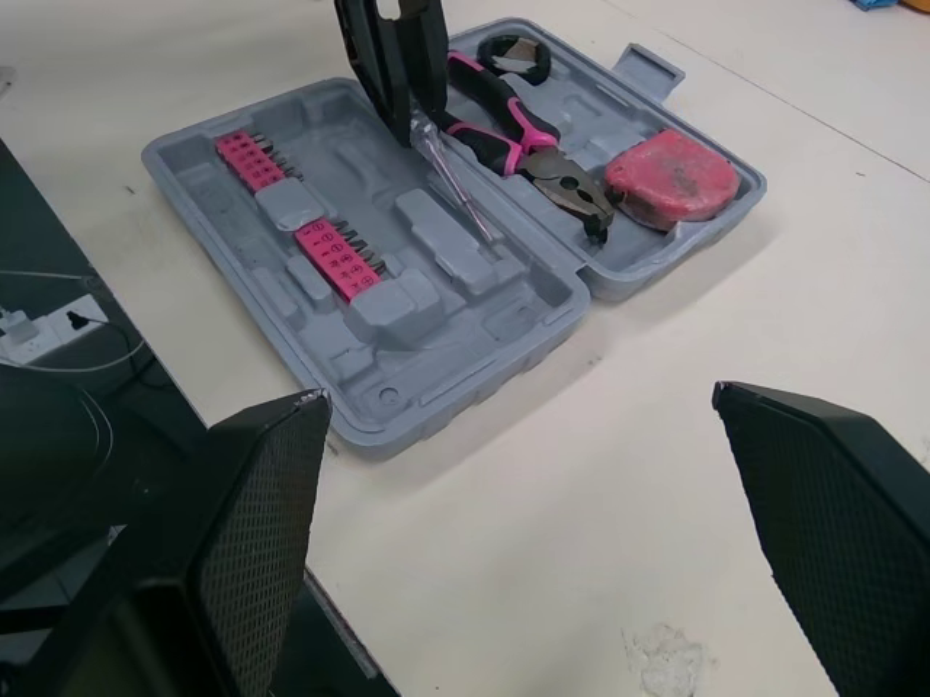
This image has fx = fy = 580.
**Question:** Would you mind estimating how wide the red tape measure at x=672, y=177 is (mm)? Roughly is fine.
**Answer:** Approx. 61 millimeters.

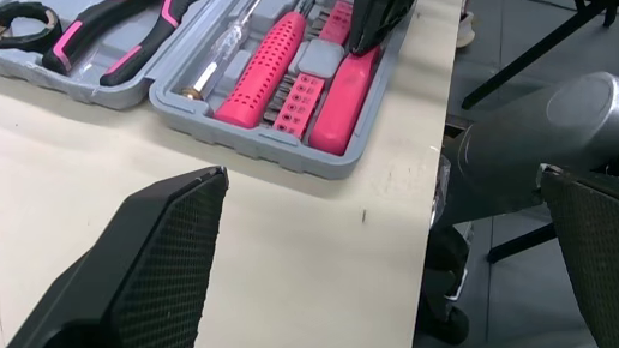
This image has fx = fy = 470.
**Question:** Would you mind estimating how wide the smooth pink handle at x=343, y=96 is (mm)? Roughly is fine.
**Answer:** Approx. 21 millimeters.

